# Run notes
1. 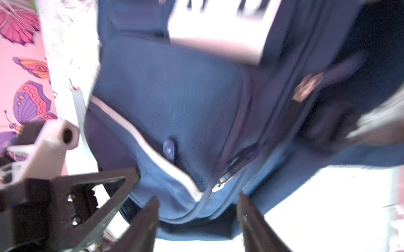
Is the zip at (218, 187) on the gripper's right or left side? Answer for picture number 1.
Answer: right
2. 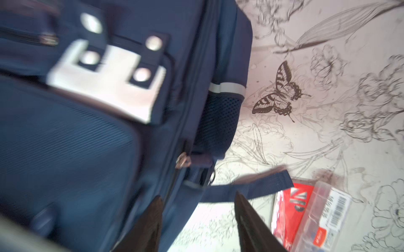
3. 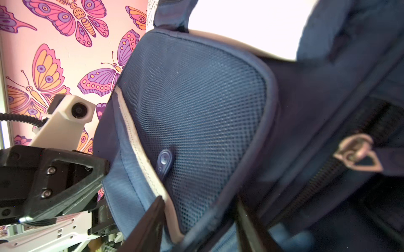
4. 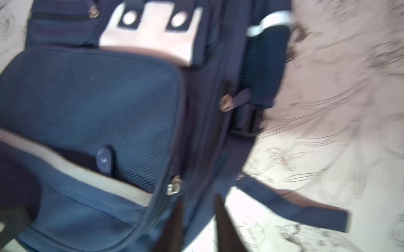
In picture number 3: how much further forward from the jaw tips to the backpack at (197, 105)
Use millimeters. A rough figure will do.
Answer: 32 millimeters
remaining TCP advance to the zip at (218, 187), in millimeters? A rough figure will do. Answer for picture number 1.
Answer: 21 millimeters
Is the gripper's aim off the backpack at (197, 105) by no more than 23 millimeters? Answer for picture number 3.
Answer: no
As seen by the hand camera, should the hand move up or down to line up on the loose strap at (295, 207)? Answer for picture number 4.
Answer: down
